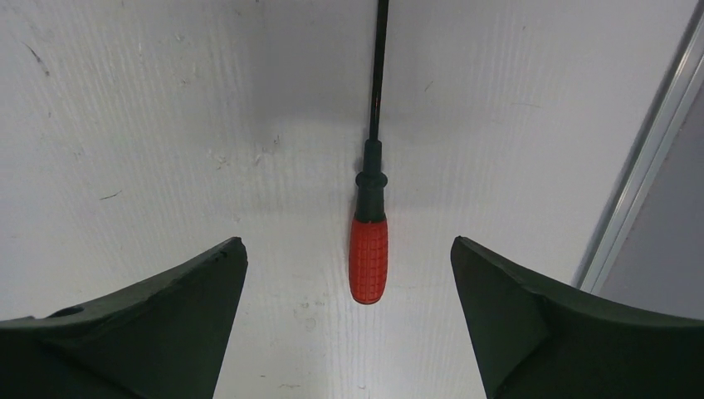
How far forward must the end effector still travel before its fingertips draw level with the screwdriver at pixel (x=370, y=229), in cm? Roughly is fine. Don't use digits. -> three centimetres
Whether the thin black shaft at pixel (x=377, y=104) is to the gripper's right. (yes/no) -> yes
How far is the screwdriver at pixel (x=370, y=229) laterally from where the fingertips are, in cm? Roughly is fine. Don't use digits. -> right one centimetre
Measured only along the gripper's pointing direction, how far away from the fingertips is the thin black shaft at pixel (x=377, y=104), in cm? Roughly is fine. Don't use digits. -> six centimetres
